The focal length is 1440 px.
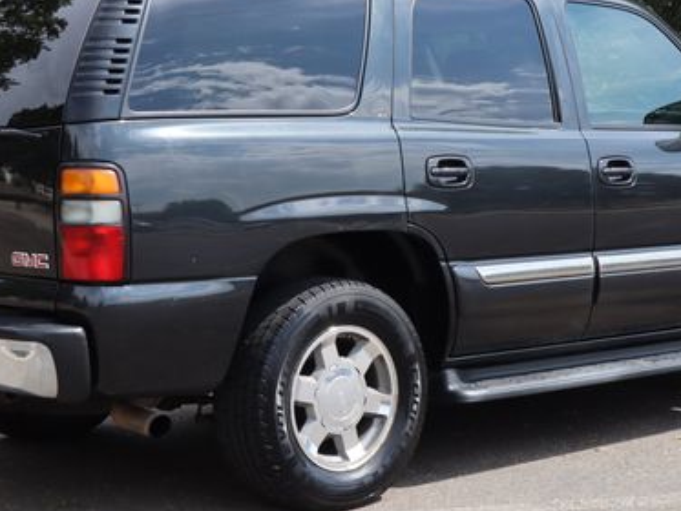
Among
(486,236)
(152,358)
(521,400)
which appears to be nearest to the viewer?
(152,358)

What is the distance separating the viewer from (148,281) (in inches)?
181

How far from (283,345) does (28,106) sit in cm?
116

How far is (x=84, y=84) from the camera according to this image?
4645mm

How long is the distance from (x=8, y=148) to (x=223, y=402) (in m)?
1.11

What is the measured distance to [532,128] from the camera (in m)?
5.78

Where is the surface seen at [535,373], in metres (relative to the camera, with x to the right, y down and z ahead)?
(0.78, 0.47, 5.75)

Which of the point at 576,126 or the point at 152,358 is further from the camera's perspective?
the point at 576,126

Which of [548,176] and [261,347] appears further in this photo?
[548,176]

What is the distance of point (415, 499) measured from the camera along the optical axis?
5.32m

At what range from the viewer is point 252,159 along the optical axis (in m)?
4.80

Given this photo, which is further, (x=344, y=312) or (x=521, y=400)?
(x=521, y=400)

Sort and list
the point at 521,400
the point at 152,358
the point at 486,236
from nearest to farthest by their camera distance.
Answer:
1. the point at 152,358
2. the point at 486,236
3. the point at 521,400

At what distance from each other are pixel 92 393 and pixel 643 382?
398cm

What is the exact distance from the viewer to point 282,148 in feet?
16.0

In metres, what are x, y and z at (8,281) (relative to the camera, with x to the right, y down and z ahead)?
(-1.09, 0.09, 4.72)

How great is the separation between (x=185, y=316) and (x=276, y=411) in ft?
1.55

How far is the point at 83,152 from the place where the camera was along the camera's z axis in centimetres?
454

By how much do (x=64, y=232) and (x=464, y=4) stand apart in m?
2.05

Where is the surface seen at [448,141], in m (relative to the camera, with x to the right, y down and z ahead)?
(0.41, -0.43, 5.41)

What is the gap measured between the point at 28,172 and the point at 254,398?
3.45ft

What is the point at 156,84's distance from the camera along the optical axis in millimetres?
4729

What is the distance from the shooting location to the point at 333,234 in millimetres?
5160
